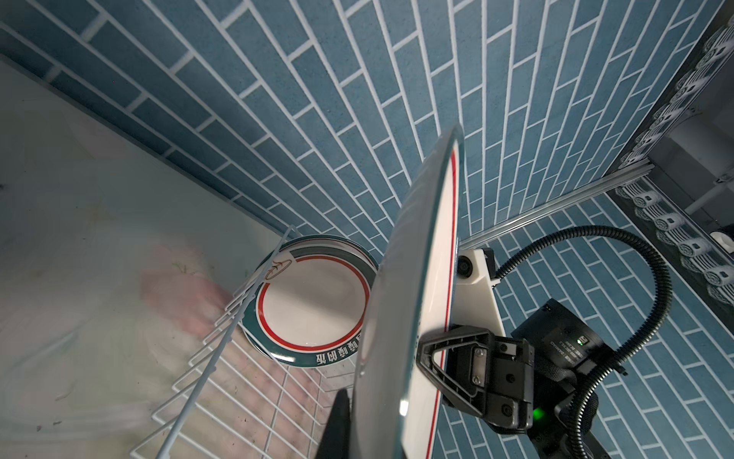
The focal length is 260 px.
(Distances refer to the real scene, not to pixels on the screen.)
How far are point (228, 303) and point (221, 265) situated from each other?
0.055 metres

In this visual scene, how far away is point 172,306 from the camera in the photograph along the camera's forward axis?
29.2 cm

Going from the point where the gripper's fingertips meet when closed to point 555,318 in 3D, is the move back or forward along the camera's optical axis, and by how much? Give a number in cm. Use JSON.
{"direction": "forward", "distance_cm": 15.4}

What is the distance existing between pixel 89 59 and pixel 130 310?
257 millimetres

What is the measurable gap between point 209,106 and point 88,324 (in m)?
0.272

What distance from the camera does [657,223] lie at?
74.1cm

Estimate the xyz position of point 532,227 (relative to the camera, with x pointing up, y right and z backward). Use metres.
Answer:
(0.073, 0.594, -0.869)

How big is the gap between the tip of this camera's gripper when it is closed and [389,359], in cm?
4.1

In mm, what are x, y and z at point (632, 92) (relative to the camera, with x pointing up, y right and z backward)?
(302, 559, -524)

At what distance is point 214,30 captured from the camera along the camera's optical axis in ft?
0.929

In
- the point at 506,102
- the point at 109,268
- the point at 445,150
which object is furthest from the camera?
the point at 506,102

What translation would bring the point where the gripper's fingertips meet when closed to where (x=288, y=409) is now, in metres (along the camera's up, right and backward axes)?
(-0.172, -0.103, -0.292)

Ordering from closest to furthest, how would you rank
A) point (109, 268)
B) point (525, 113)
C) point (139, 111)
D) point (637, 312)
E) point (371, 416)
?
1. point (371, 416)
2. point (109, 268)
3. point (139, 111)
4. point (525, 113)
5. point (637, 312)

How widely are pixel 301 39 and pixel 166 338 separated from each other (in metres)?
0.354

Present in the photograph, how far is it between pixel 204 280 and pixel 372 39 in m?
0.366

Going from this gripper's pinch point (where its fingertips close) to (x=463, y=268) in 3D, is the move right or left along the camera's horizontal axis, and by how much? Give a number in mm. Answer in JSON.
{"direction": "right", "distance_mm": 97}

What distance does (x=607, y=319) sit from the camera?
71.3 centimetres

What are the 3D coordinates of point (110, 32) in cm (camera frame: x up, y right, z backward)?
(21.0, -25.2, -26.4)

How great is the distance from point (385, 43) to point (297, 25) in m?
0.113

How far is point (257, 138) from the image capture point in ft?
1.316

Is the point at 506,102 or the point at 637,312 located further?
the point at 637,312

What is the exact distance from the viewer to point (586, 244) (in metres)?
0.784

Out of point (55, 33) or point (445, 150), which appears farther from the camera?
point (55, 33)

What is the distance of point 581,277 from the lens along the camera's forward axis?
76.6 cm

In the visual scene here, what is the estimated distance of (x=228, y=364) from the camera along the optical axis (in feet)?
1.071

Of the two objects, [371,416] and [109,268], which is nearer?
[371,416]

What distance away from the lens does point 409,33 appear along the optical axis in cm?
33.3
